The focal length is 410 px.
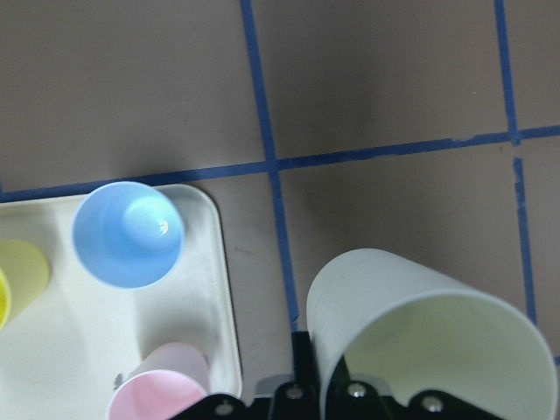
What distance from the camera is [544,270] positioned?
16.15 inches

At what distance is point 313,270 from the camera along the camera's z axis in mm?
385

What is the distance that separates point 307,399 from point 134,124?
1.021 ft

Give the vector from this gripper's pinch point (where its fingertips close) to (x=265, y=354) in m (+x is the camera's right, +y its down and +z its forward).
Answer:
(-0.028, 0.079, 0.225)

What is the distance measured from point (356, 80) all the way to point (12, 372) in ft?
1.336

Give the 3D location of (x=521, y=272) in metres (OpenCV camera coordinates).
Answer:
(0.241, 0.061, 0.408)

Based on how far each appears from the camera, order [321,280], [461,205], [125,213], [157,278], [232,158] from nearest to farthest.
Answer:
[321,280]
[157,278]
[125,213]
[232,158]
[461,205]

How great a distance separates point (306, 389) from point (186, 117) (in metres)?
0.297

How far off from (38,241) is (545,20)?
515mm

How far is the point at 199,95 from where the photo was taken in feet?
1.190

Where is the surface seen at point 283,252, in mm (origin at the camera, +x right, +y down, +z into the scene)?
(1, 38, 381)

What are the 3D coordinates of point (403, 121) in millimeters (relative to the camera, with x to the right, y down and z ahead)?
(115, -86, 384)

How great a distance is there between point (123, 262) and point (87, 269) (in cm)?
4.0

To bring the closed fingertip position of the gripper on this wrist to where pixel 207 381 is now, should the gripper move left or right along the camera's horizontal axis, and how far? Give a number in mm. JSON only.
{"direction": "left", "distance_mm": 75}

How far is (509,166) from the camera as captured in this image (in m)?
0.398

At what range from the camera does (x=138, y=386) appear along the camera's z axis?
32.2 centimetres

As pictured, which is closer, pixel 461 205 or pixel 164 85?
pixel 164 85

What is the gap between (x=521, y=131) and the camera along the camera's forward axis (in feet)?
1.302

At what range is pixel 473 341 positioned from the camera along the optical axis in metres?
0.179

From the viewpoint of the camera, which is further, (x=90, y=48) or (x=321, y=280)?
(x=90, y=48)

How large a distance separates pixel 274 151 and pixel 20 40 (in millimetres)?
236

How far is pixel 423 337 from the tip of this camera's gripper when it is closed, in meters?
0.071

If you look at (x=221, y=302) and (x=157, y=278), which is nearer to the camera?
(x=157, y=278)

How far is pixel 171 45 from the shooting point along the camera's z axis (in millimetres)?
357

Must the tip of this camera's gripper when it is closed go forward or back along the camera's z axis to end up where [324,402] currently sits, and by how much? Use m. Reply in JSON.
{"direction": "back", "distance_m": 0.041}

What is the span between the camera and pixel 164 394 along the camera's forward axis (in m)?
0.348

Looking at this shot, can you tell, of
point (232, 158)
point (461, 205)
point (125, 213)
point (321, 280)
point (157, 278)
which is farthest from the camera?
point (461, 205)
